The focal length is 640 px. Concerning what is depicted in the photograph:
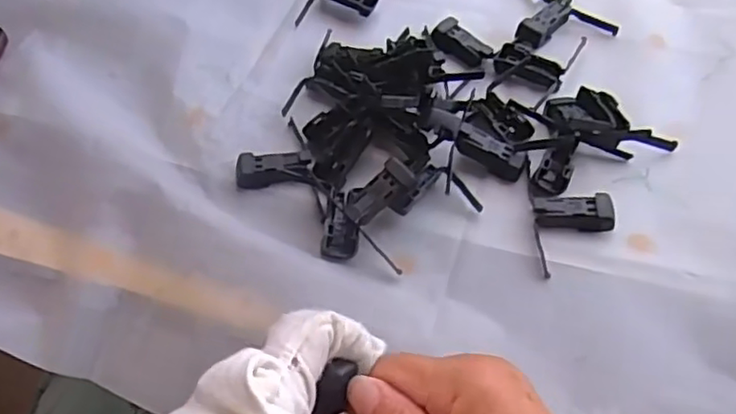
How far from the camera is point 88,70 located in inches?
18.24

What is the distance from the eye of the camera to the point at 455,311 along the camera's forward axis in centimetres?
36.1

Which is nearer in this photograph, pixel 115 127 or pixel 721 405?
pixel 721 405

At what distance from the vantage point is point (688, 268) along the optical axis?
0.37 meters

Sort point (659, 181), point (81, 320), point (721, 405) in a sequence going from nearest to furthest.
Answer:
point (721, 405)
point (81, 320)
point (659, 181)

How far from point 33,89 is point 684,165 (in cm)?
44.1

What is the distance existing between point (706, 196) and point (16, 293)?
42.2 centimetres

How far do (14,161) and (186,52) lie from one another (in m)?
0.14

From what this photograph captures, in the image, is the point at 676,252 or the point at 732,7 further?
the point at 732,7

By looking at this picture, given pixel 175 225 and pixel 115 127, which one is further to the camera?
pixel 115 127

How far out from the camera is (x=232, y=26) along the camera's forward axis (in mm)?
480

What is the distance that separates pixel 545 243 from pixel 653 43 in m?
0.19

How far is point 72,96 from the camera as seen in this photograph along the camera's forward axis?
1.460 feet

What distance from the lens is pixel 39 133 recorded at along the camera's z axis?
1.384 feet

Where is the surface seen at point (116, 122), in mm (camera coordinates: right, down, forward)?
(-171, -57, 432)

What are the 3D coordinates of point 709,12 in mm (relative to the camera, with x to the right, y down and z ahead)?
(247, -141, 478)

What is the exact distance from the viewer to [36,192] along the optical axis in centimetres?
40.2

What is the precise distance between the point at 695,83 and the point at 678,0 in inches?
3.23

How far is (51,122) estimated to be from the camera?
0.42m

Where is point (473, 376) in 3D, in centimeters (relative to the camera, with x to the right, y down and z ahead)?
(4.1, 6.6, 25.1)

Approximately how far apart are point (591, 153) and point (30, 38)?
416mm

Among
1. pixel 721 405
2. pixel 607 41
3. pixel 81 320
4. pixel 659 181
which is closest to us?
pixel 721 405

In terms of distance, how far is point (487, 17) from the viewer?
1.611ft
